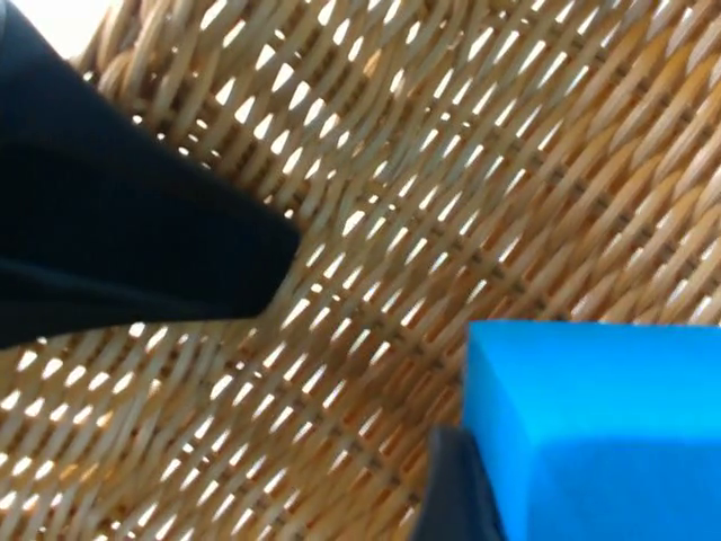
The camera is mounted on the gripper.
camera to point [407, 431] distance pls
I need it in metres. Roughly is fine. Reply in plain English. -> The range from the camera to point [407, 431] is 0.15 m.
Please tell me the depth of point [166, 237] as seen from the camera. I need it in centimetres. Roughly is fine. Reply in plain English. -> From where the picture was taken, point [166, 237] is about 11 cm away.
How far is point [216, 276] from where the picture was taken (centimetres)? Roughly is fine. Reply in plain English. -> Measured from the camera, point [216, 276] is 12 cm away.
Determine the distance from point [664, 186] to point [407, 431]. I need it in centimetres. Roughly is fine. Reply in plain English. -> Measured in 3D, the distance from point [664, 186] to point [407, 431] is 7 cm.
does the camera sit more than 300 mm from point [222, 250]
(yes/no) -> No.
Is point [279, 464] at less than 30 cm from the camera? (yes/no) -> Yes.
